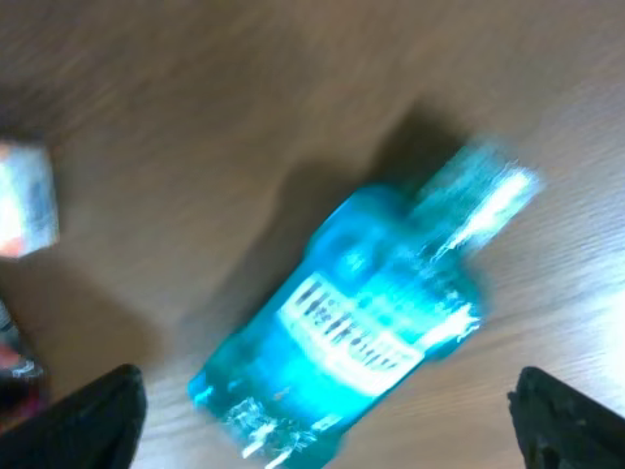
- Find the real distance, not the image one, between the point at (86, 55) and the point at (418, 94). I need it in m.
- around 0.157 m
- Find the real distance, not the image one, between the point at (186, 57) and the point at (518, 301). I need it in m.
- around 0.187 m
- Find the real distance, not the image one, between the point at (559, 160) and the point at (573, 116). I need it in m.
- around 0.018 m
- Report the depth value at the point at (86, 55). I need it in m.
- around 0.203 m
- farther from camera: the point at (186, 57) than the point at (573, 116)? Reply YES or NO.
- YES
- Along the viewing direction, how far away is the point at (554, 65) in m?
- around 0.161 m
